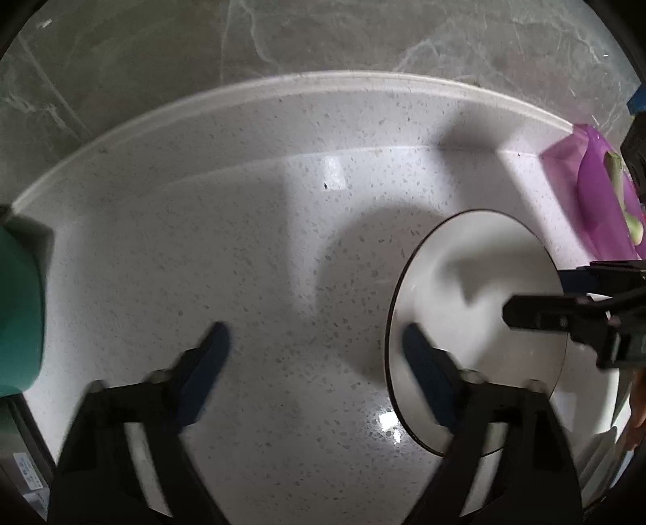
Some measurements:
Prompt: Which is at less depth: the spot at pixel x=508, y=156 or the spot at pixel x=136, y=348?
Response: The spot at pixel x=136, y=348 is in front.

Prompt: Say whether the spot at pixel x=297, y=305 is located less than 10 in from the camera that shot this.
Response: Yep.

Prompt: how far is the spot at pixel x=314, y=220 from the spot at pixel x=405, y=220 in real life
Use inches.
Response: It comes to 2.3 in.

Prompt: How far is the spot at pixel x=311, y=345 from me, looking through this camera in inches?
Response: 5.1 in.

